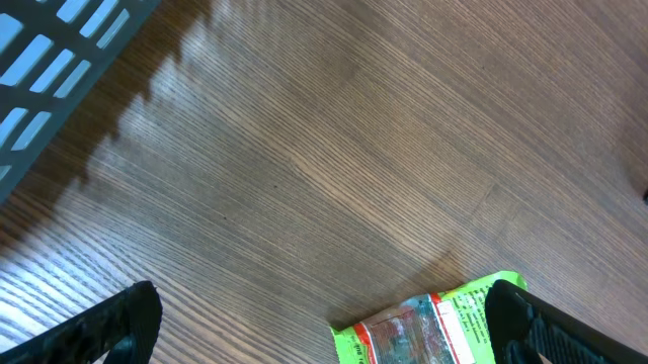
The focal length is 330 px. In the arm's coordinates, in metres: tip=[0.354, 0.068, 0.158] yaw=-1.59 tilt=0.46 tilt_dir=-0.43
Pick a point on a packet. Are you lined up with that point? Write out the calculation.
Packet: pixel (430, 330)
Where the gripper would land: (281, 217)
Offset right in the picture: about 0.121 m
Offset up in the picture: about -0.093 m
Picture right, in the arm's axes = (cos(yaw), sin(yaw)) = (cos(-1.59), sin(-1.59)) = (-0.019, -1.000)
Picture up, in the arm's axes = (-sin(yaw), cos(yaw)) = (1.000, -0.019)
Move = offset right * picture right + offset up * picture up = 0.121 * (-0.019, -1.000) + (-0.093) * (1.000, -0.019) = (-0.095, -0.119) m
New position = tip + move = (0.354, 0.068) + (-0.095, -0.119) = (0.259, -0.051) m
Distance to move = sqrt((-0.095)^2 + (-0.119)^2) = 0.152 m
Lined up (within 0.02 m)? 0.152 >= 0.02, so no
